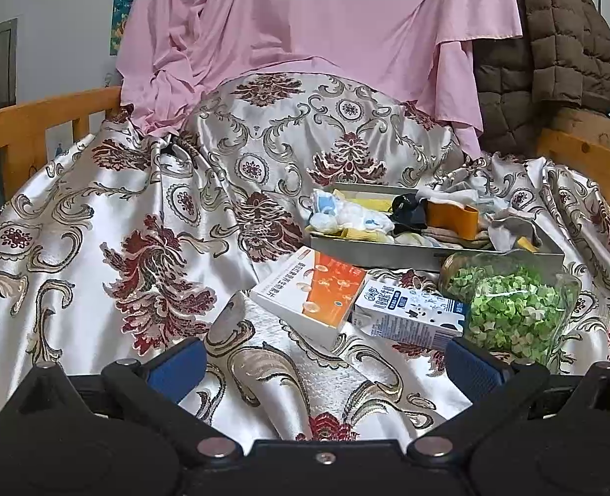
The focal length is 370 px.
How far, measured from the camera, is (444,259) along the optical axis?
0.416 metres

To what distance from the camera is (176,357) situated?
11.6cm

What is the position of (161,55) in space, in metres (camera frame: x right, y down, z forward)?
(-0.453, -0.595, 0.977)

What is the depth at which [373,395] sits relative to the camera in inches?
8.39

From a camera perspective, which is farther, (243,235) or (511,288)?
(243,235)

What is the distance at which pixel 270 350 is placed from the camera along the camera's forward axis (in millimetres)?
219

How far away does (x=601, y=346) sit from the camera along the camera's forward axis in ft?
0.934

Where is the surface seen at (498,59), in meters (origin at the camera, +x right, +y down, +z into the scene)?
(0.499, -0.499, 0.784)

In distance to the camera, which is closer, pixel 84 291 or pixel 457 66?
pixel 84 291

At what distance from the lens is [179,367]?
116 millimetres

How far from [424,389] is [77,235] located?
322 millimetres

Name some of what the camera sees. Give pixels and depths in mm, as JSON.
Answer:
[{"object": "grey metal tray", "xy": [371, 251], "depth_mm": 435}, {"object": "orange-white box", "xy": [309, 293], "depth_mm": 302}, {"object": "blue-white milk carton", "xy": [408, 308], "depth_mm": 341}, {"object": "pink sheet", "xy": [312, 9], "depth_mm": 961}]

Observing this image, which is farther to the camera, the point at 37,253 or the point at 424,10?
the point at 424,10

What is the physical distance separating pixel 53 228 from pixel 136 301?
121 mm

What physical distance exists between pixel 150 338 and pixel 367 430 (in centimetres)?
15.4

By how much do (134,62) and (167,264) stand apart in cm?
94.0

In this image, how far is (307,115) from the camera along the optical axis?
0.723 m

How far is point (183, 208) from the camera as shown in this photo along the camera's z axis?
434mm
